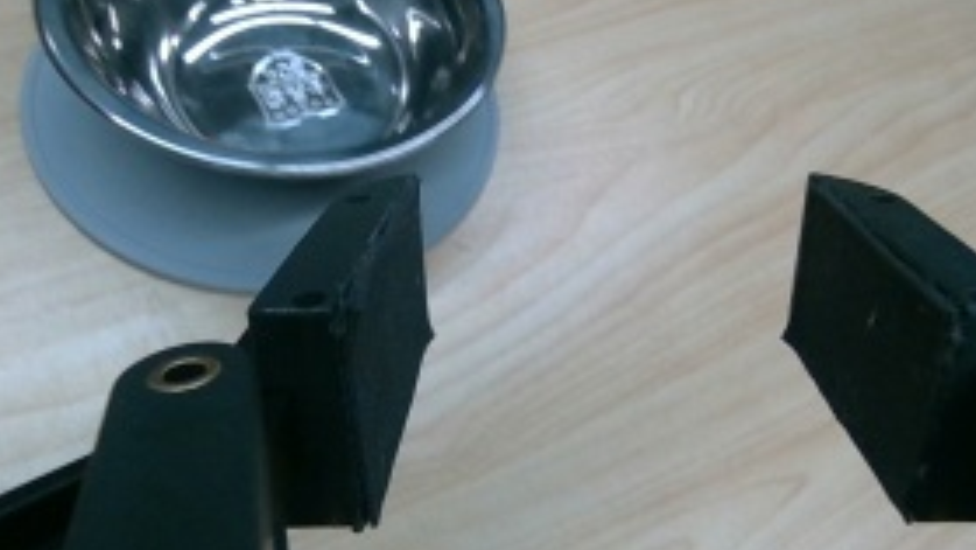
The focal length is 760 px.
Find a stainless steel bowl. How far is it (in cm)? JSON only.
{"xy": [271, 8], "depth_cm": 28.2}
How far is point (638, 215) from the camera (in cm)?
29.3
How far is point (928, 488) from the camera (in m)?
0.083
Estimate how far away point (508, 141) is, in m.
0.295
